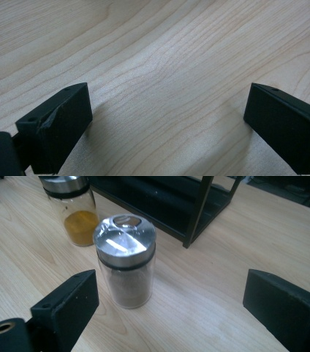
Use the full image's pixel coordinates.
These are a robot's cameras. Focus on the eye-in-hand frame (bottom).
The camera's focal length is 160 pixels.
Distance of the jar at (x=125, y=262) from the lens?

136 mm, roughly.

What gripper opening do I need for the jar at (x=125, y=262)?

About 53 mm.

